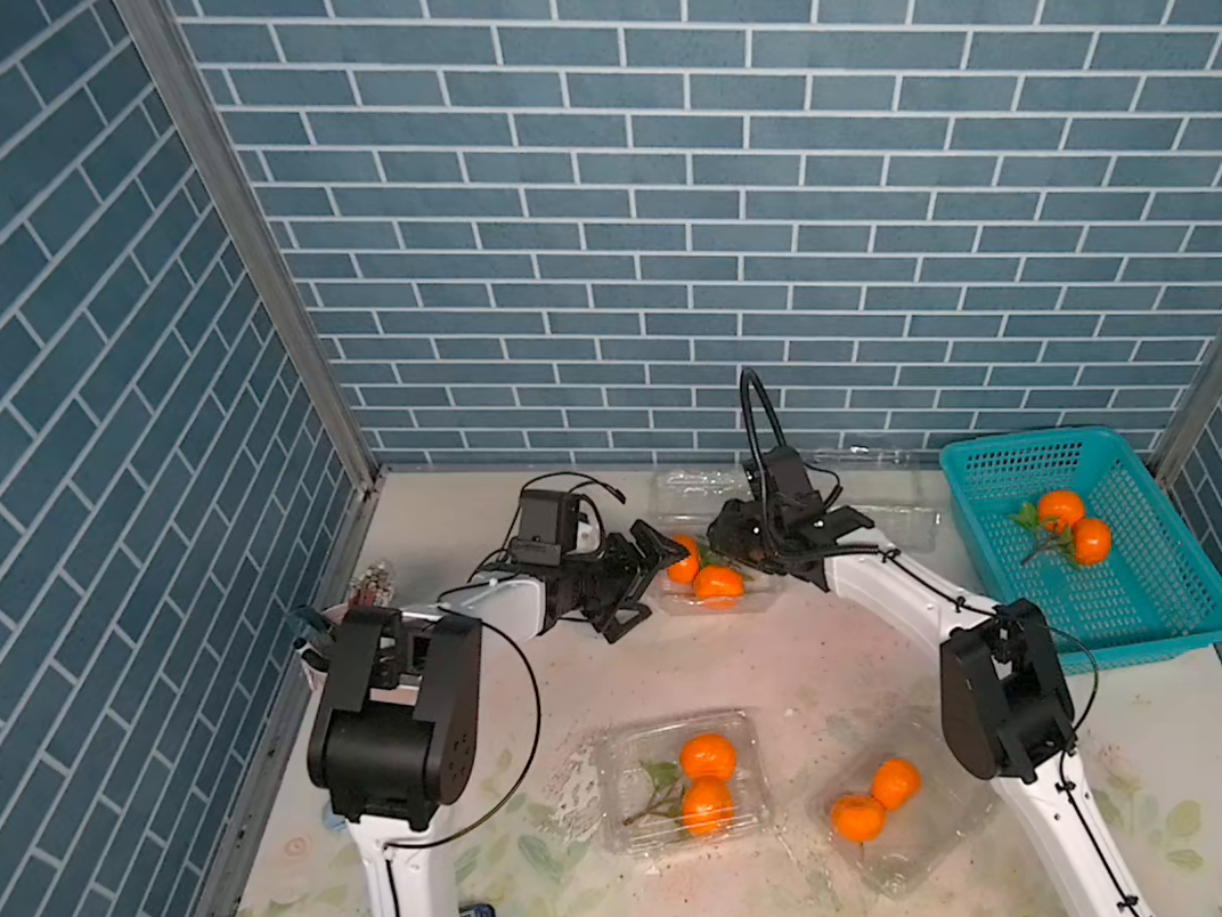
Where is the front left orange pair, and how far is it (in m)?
(697, 790), 0.866 m
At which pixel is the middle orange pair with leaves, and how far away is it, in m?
(1058, 511), 1.129 m
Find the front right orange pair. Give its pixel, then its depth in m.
(860, 818), 0.856 m
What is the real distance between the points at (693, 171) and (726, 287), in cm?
15.0
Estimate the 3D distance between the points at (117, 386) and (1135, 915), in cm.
99.9
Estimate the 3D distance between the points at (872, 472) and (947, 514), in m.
0.165
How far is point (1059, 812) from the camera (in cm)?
67.2
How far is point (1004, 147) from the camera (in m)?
0.908
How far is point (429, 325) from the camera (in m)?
1.078
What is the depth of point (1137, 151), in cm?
91.5
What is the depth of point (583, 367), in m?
1.133
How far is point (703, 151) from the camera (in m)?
0.913
